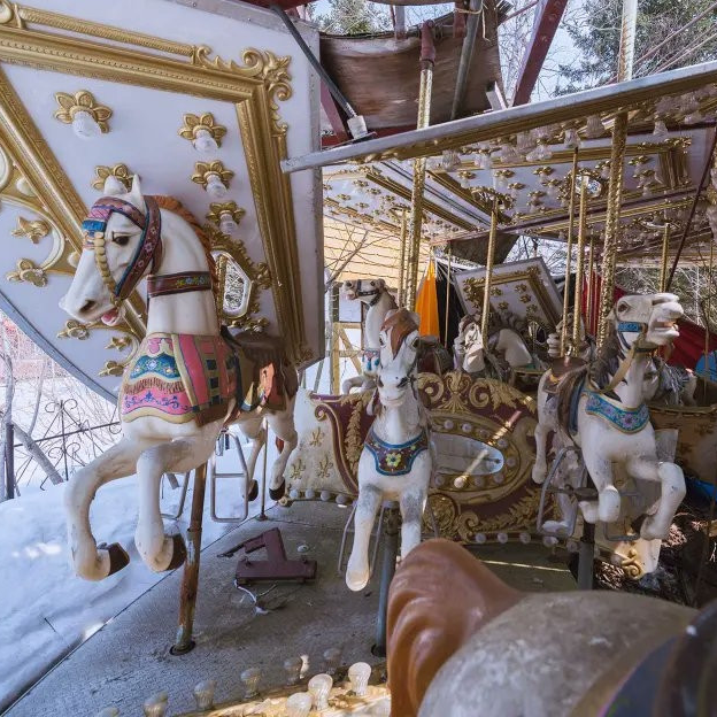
What's nearer the camera in this picture, the canopy ceiling panel at (x=622, y=98) or the brass carousel pole at (x=418, y=168)? -> Should be the canopy ceiling panel.
What's the camera depth reading for the saddle blanket at (x=179, y=379) (m)? -> The saddle blanket at (x=179, y=379) sits about 1.66 metres away.
i wonder if the saddle blanket at (x=179, y=379) is wider than 0.55 metres
Answer yes or no. -> no
How far does the camera sit from the carousel horse at (x=167, y=369) (m)? -> 1.67 metres.
